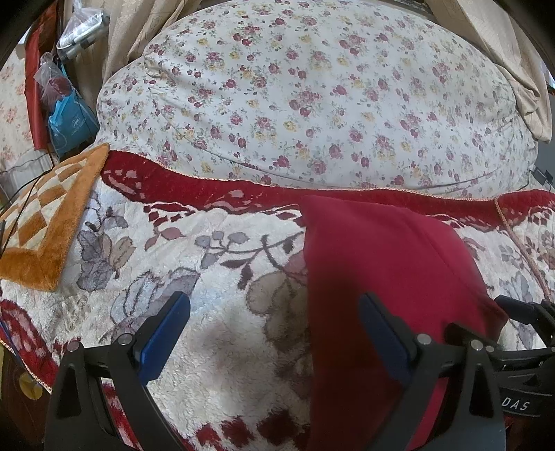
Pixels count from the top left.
1. How far is pixel (183, 62) from where the picture was taken?
Maybe 389mm.
2. So how far is pixel (123, 121) from pixel (183, 62)?
Just about 252mm.
3. Distance of pixel (252, 267) from the lens?
Maybe 245mm.
4. Using depth, how far is pixel (244, 114) from pixel (252, 267)?
The distance is about 353mm.
5. So how far away from us is pixel (123, 121) in this picture?
Estimated at 457mm.
6. Let me know the depth of pixel (193, 296).
Roughly 212mm.
7. What's the depth to pixel (244, 114)?
Depth: 420mm.
8. What's the depth of pixel (149, 313) in this frame?
About 190mm.
